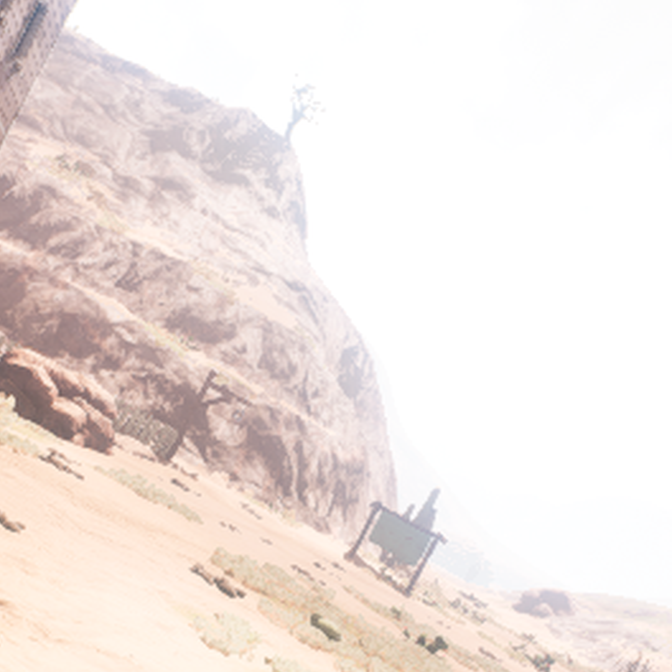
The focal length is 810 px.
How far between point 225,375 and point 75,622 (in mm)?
23927

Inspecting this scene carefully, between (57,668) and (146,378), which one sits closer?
(57,668)

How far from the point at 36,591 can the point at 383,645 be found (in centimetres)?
686

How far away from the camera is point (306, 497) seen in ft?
100

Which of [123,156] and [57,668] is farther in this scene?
[123,156]

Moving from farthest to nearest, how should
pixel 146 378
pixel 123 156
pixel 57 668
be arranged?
pixel 123 156 > pixel 146 378 > pixel 57 668

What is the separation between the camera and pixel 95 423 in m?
17.6

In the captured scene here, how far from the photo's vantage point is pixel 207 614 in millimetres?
8478

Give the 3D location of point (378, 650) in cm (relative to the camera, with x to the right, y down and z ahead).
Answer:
(58, 442, 1079)

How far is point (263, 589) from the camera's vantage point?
11.5 m

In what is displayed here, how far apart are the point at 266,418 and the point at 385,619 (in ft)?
47.3

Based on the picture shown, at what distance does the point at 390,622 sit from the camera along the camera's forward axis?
627 inches

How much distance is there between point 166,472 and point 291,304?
2170cm

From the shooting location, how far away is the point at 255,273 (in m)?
42.1

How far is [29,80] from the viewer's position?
17.5 meters

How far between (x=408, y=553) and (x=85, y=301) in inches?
546

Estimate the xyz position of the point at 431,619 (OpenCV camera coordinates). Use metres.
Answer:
(2.57, 7.78, 21.20)

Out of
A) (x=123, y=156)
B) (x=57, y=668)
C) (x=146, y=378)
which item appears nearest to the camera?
(x=57, y=668)

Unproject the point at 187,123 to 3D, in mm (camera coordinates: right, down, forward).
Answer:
(-9536, -12581, 54545)

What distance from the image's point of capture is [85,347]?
2691cm

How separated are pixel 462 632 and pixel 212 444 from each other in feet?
34.2

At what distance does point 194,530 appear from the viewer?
13839mm
